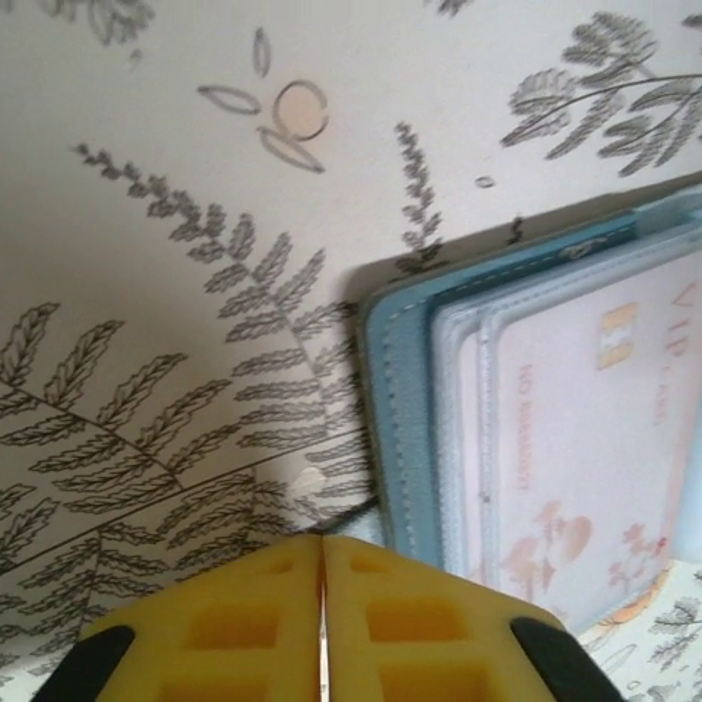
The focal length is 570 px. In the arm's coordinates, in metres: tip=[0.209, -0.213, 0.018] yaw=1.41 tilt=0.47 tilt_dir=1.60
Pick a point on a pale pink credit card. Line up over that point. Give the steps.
Pale pink credit card: at (584, 440)
Spot straight below the gripper: (302, 532)
Gap right in the picture: about 0.057 m
Gap up in the picture: about 0.008 m
Picture right, in the arm's axes = (cos(yaw), sin(yaw)) = (cos(1.41), sin(1.41)) = (0.160, 0.987)
Picture up, in the arm's axes = (-sin(yaw), cos(yaw)) = (-0.987, 0.160)
Move = gap right * picture right + gap up * picture up = 0.057 * (0.160, 0.987) + 0.008 * (-0.987, 0.160) = (0.001, 0.058) m
Target = tip + move = (0.209, -0.213) + (0.001, 0.058) = (0.210, -0.155) m
Length of the move = sqrt(0.001^2 + 0.058^2) = 0.058 m
Lined up before moving (within 0.02 m)? 0.058 >= 0.02, so no
